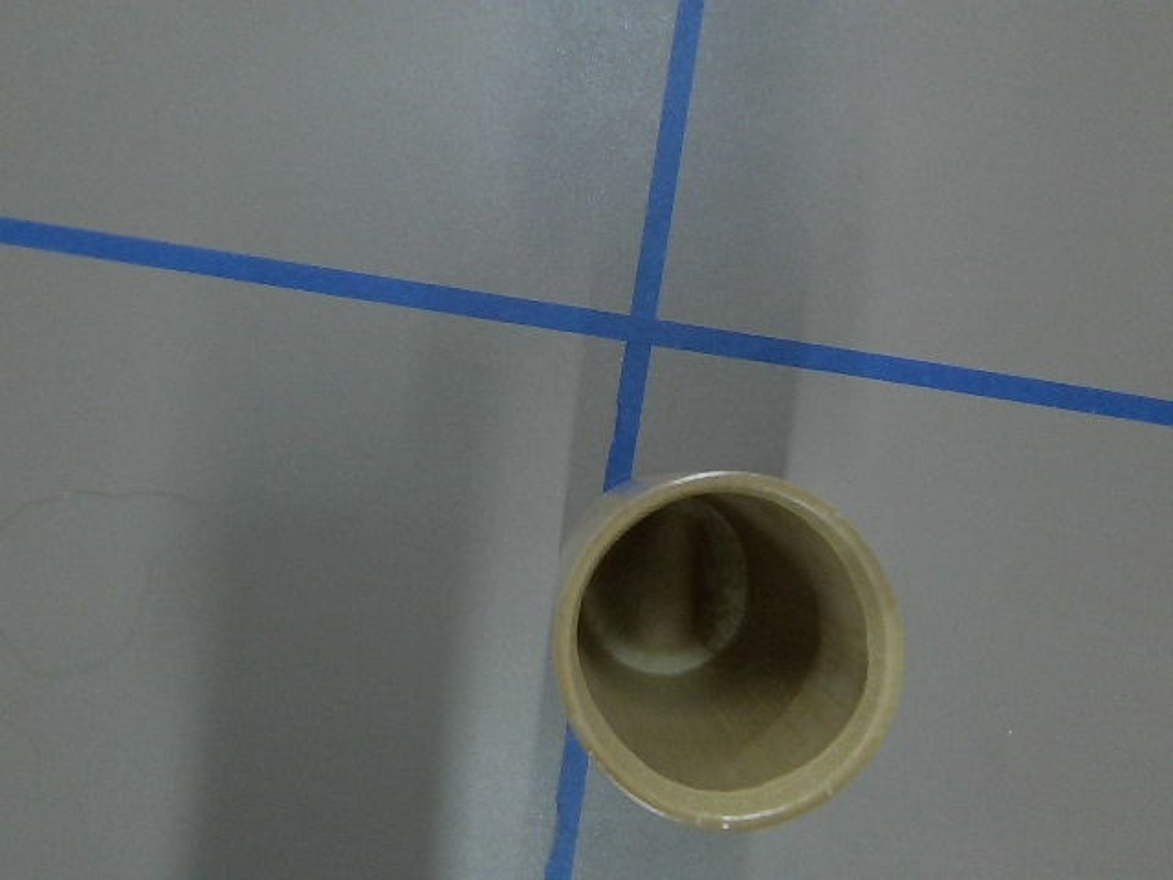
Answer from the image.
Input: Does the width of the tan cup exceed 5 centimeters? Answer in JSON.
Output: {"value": true}
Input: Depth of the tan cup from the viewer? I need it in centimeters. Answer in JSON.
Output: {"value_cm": 31.2}
